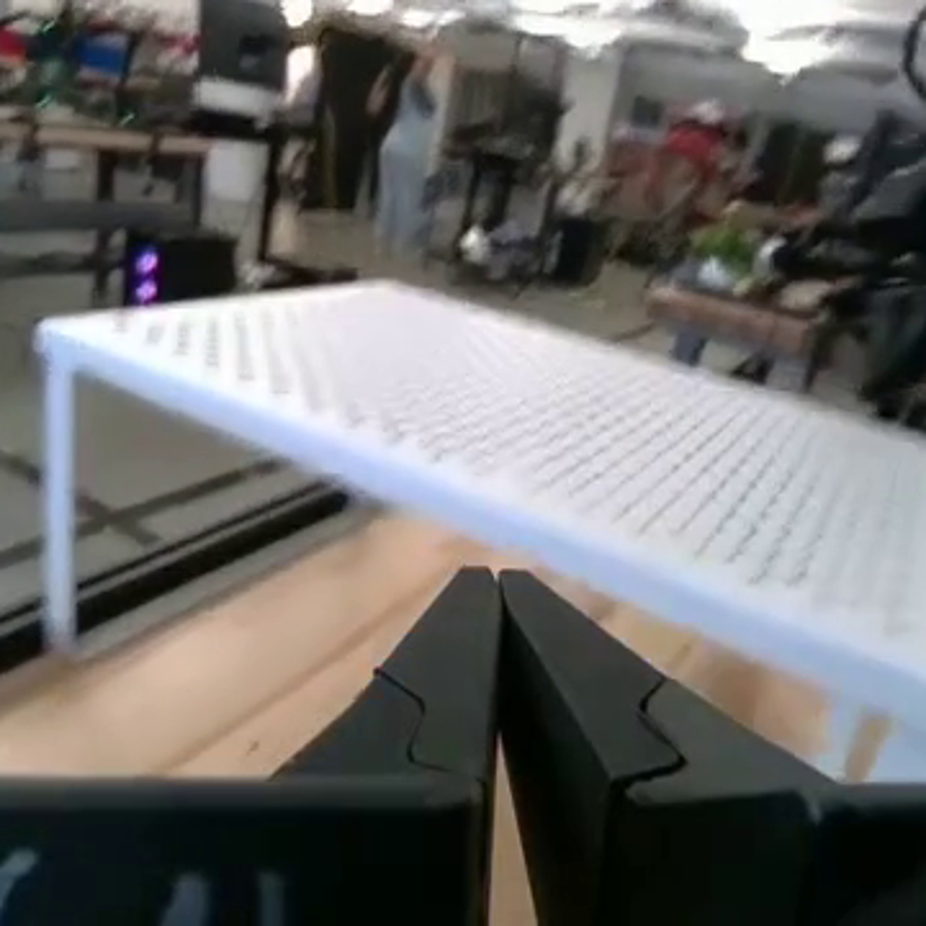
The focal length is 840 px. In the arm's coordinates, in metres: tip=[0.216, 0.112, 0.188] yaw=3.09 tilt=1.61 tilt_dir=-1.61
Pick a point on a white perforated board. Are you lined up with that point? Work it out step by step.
White perforated board: at (775, 518)
Going straight down, the gripper lands at: (459, 825)
Error right in the image ≈ 0.097 m
Error up in the image ≈ 0.135 m
Image right, in the arm's axes = (cos(yaw), sin(yaw)) = (cos(3.09), sin(3.09)) = (-0.999, 0.052)
Image up, in the arm's axes = (-sin(yaw), cos(yaw)) = (-0.052, -0.999)
Move = error right · image right + error up · image up = 0.097 · (-0.999, 0.052) + 0.135 · (-0.052, -0.999) = (-0.104, -0.130) m
Goal = tip + move = (0.216, 0.112) + (-0.104, -0.130) = (0.112, -0.018) m
Distance to move = √((-0.104)² + (-0.130)²) = 0.166 m
Lined up (within 0.02 m)? 0.166 ≥ 0.02, so no
